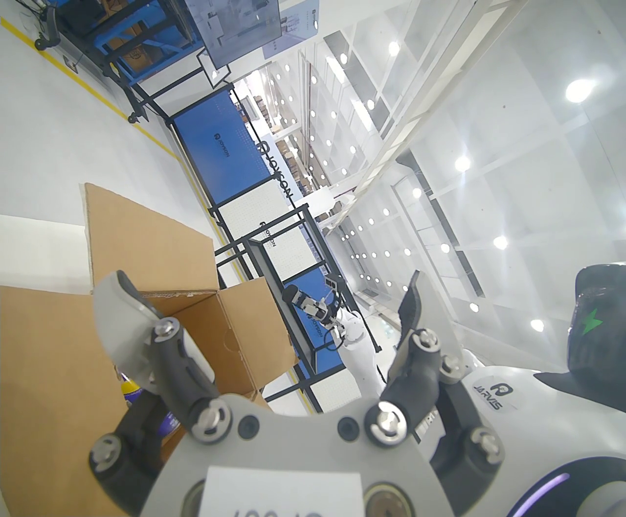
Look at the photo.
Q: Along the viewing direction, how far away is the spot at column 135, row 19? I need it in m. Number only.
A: 1.818
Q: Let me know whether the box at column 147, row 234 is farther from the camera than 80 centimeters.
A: no
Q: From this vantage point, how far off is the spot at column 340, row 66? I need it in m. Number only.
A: 4.952
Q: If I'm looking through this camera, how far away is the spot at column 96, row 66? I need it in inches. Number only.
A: 79.0
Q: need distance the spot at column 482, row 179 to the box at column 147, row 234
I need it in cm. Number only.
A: 588.3
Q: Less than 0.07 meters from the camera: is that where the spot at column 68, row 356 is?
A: no
